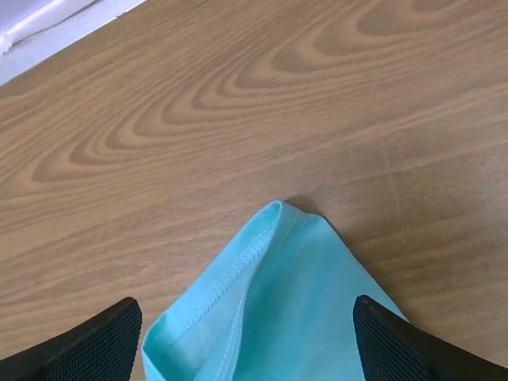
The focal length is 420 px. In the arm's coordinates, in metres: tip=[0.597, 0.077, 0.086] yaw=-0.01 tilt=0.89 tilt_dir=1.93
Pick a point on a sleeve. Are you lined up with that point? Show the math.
Sleeve: at (280, 355)
Where the gripper would land if lowered vertically: (298, 283)
Offset right in the image: about -0.010 m
Offset up in the image: about -0.037 m
Image right, in the arm's axes = (cos(yaw), sin(yaw)) = (cos(-0.01), sin(-0.01)) = (1.000, -0.010)
Image up, in the arm's axes = (-sin(yaw), cos(yaw)) = (0.010, 1.000)
Move = offset right * image right + offset up * image up = -0.010 * (1.000, -0.010) + (-0.037) * (0.010, 1.000) = (-0.010, -0.037) m
Target = tip + move = (0.597, 0.077) + (-0.010, -0.037) = (0.587, 0.040) m
Length of the move = sqrt((-0.010)^2 + (-0.037)^2) = 0.038 m
Lined up (within 0.02 m)? 0.038 >= 0.02, so no
